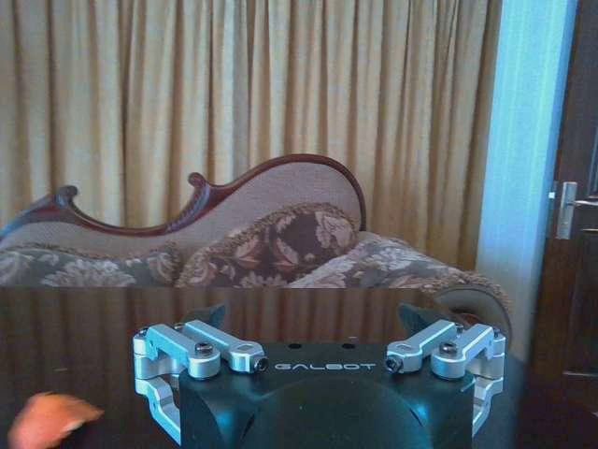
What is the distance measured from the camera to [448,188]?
245.4 cm

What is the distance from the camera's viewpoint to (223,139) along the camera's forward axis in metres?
2.143

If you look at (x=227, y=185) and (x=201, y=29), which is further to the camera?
(x=201, y=29)

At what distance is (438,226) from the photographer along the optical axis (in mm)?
2475

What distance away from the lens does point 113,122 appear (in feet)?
6.751

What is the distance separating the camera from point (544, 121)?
5.232 feet

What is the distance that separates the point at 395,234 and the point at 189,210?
4.509 feet

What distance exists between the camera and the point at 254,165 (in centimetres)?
222.0

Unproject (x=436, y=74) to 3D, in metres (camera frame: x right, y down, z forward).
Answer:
(0.901, -0.968, 2.305)

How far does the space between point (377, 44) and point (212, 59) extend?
39.39 inches

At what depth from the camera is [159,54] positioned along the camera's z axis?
2.072 metres

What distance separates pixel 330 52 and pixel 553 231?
1.554 m

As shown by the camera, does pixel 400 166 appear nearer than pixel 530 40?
No

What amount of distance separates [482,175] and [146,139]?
2159 millimetres

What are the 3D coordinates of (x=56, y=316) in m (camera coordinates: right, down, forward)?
(-0.281, 0.106, 0.427)

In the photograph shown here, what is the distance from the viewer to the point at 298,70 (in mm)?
2209

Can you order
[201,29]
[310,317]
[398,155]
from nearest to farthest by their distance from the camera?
[310,317] → [201,29] → [398,155]
